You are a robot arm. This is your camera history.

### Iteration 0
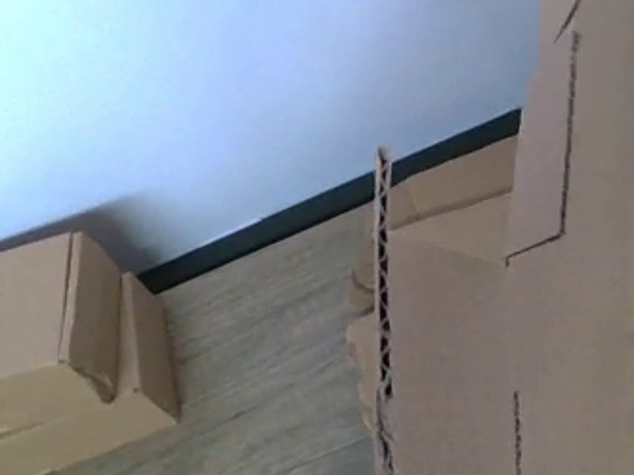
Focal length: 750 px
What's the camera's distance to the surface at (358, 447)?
44.8 centimeters
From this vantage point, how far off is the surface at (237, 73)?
47.5 centimeters

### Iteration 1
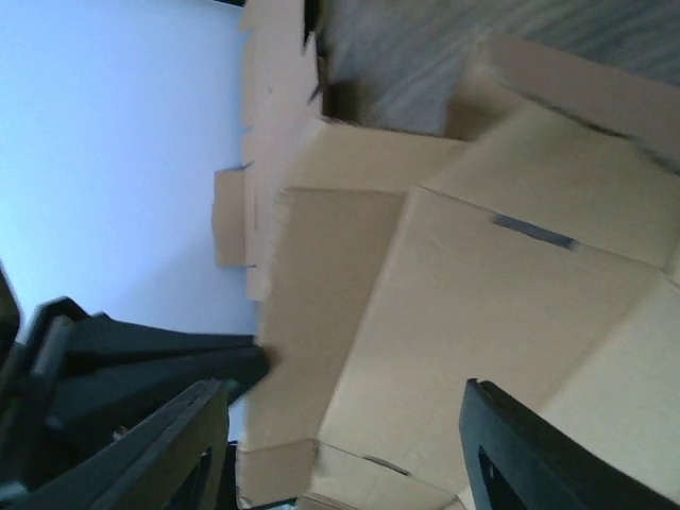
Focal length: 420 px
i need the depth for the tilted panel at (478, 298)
16.4 centimeters
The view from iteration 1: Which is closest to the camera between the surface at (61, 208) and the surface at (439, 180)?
the surface at (439, 180)
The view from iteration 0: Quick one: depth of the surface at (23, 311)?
44.8 centimeters

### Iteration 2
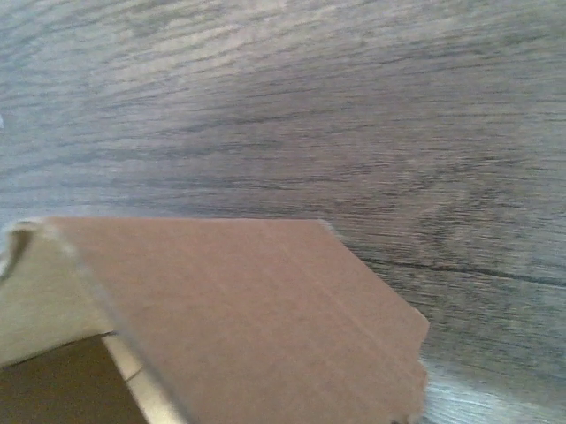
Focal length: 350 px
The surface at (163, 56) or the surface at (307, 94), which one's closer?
the surface at (307, 94)

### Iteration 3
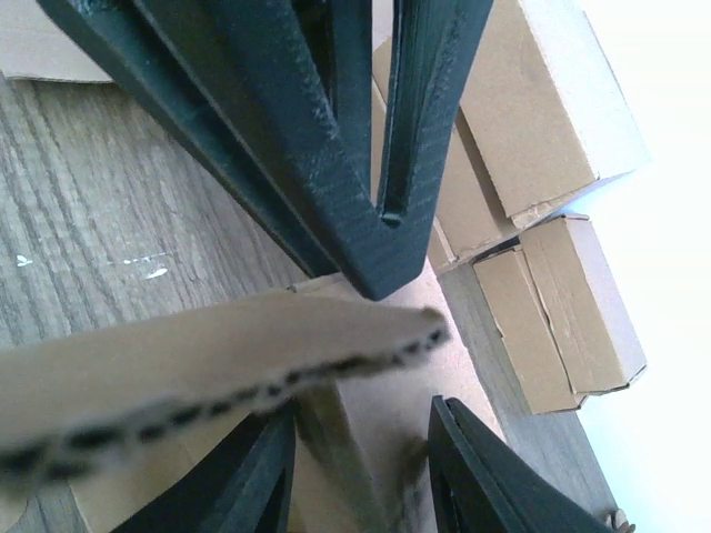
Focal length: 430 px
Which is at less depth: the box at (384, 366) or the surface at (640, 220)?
the box at (384, 366)
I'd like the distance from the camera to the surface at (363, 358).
8.8 centimeters
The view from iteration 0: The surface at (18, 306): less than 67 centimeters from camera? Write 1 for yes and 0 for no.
1
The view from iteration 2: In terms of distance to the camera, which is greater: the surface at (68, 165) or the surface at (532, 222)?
the surface at (68, 165)
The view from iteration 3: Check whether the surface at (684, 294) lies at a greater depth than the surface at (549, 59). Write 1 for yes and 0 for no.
1
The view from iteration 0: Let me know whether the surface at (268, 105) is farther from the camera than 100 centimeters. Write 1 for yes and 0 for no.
0
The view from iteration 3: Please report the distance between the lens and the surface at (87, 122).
25.2 centimeters
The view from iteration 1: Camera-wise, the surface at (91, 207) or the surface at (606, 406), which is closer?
the surface at (606, 406)
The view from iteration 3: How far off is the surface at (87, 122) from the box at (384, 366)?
25.1 centimeters
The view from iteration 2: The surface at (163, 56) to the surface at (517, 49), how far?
12.9 centimeters
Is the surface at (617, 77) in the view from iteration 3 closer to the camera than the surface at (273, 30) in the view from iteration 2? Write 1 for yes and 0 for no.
0
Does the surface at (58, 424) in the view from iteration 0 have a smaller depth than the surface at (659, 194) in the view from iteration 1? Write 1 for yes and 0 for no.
0
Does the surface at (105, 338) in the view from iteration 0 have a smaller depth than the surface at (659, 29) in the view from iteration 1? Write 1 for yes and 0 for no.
0
